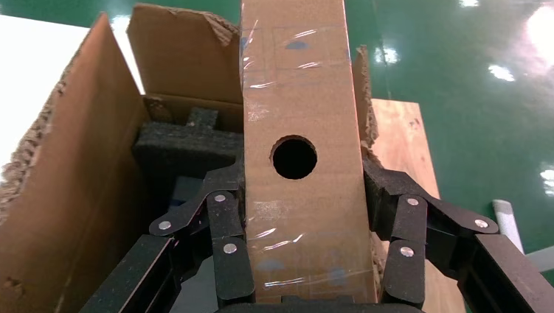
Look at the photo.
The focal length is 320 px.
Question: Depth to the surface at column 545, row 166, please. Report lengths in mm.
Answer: 1340 millimeters

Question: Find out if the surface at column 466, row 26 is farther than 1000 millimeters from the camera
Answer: yes

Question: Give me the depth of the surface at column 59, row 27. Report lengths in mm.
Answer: 554 millimeters

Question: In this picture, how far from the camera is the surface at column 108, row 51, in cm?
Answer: 35.0 centimeters

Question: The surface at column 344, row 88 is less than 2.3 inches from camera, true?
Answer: no

